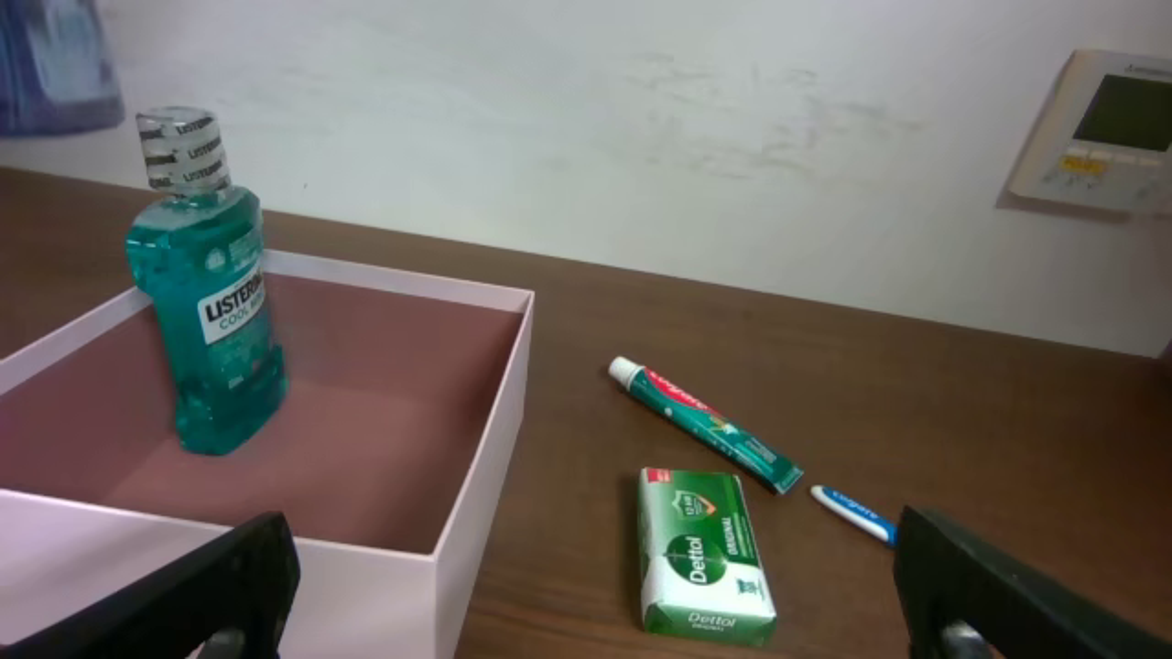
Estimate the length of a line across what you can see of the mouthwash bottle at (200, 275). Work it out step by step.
True span ≈ 17.6 cm
Edge pixels: (174, 108), (228, 452)
Span in the image = √((228 - 174)² + (452 - 108)²) = 348 px
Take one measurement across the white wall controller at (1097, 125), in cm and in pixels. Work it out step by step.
True span ≈ 13.0 cm
Edge pixels: (1086, 206), (1108, 52)
Span in the image = √((1108 - 1086)² + (206 - 52)²) = 156 px
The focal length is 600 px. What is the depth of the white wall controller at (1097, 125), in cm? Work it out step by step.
Distance from the camera = focal length · true span / span in the image = 600 · 13.0 / 156 = 50.0 cm
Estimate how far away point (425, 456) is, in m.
0.35
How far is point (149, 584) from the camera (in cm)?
6.9
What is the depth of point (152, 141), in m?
0.26
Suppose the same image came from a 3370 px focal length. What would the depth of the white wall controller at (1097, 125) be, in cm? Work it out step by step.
Distance from the camera = focal length · true span / span in the image = 3370 · 13.0 / 156 = 280.8 cm
